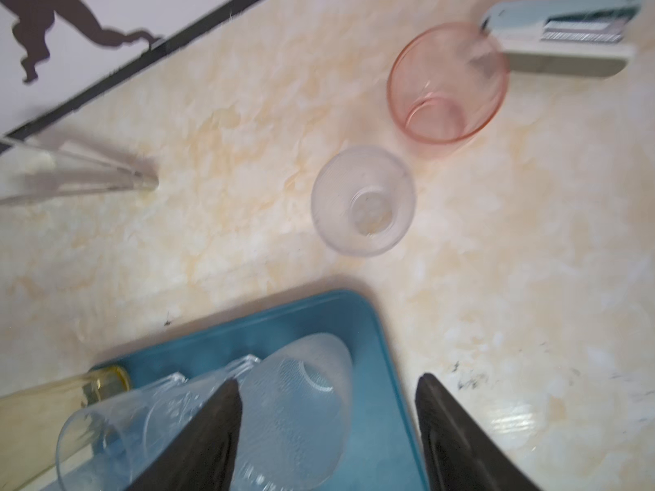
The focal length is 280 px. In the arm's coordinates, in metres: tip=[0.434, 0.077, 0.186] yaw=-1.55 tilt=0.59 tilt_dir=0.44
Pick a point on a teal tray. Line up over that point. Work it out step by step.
Teal tray: at (381, 462)
Where the gripper would land: (379, 307)
Error right in the image ≈ 0.001 m
Error up in the image ≈ -0.136 m
Image right, in the arm's axes = (cos(yaw), sin(yaw)) = (cos(-1.55), sin(-1.55)) = (0.021, -1.000)
Image up, in the arm's axes = (-sin(yaw), cos(yaw)) = (1.000, 0.021)
Move = error right × image right + error up × image up = 0.001 × (0.021, -1.000) + (-0.136) × (1.000, 0.021) = (-0.136, -0.004) m
Target = tip + move = (0.434, 0.077) + (-0.136, -0.004) = (0.298, 0.073) m
Length of the move = √((-0.136)² + (-0.004)²) = 0.136 m
Lined up to begin with (within 0.02 m)? 0.136 ≥ 0.02, so no
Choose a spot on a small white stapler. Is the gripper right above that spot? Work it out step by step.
Small white stapler: at (556, 36)
Where the gripper would land: (379, 307)
Error right in the image ≈ 0.137 m
Error up in the image ≈ 0.201 m
Image right, in the arm's axes = (cos(yaw), sin(yaw)) = (cos(-1.55), sin(-1.55)) = (0.021, -1.000)
Image up, in the arm's axes = (-sin(yaw), cos(yaw)) = (1.000, 0.021)
Move = error right × image right + error up × image up = 0.137 × (0.021, -1.000) + 0.201 × (1.000, 0.021) = (0.204, -0.133) m
Target = tip + move = (0.434, 0.077) + (0.204, -0.133) = (0.638, -0.056) m
Length of the move = √(0.204² + (-0.133)²) = 0.244 m
Lined up (within 0.02 m)? 0.244 ≥ 0.02, so no
